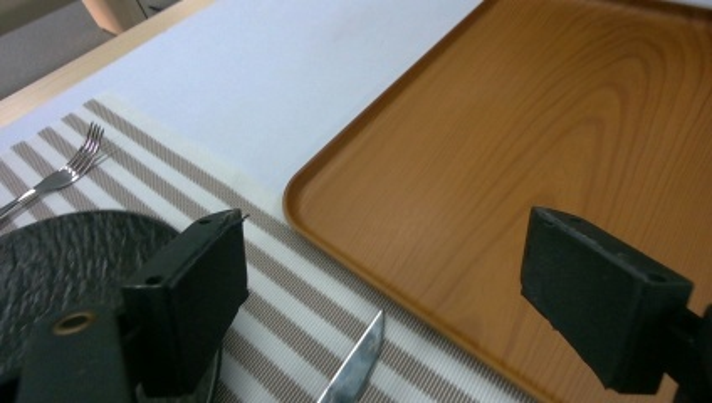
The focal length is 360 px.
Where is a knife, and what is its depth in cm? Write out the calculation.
Location: (355, 371)
Edge pixels: (348, 356), (372, 372)
Span in pixels = √((372 − 348)² + (372 − 356)²) = 29 px
Actual span ≈ 1.4 cm
Depth = focal length × actual span ÷ span in pixels = 360 × 1.4 ÷ 29 = 17.4 cm
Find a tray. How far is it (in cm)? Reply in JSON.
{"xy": [544, 126], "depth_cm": 26.8}
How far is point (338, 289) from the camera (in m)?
0.210
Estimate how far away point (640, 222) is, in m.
0.214
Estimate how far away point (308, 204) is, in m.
0.244
